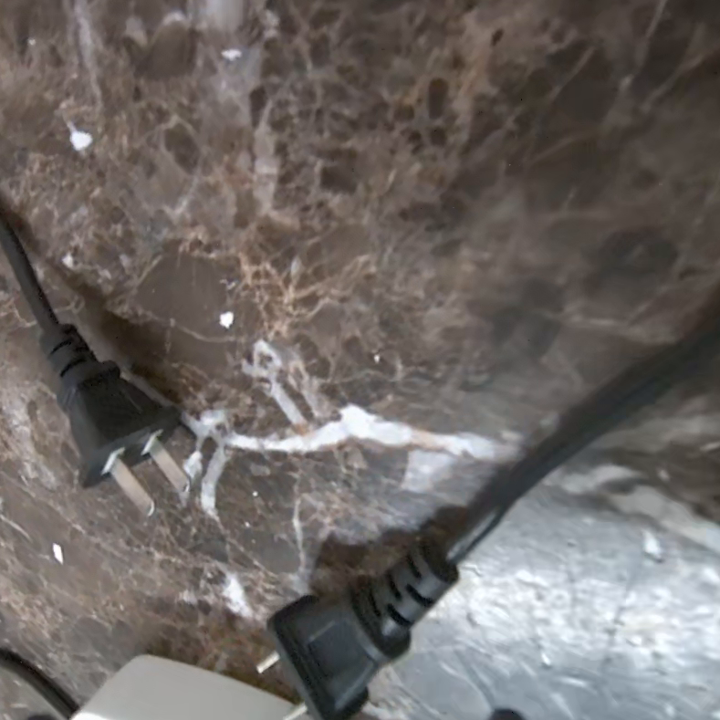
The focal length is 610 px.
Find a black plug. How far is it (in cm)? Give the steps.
Location: (120, 422)
Edges: (72, 429), (167, 403)
Span in the image = √((167 − 72)² + (429 − 403)²) = 98 px
Physical span ≈ 2.5 cm
Distance = focal length × physical span / span in the image = 610 × 2.5 / 98 = 15.6 cm
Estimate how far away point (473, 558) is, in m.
0.13
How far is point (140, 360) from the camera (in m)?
0.17
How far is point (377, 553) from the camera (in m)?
0.14
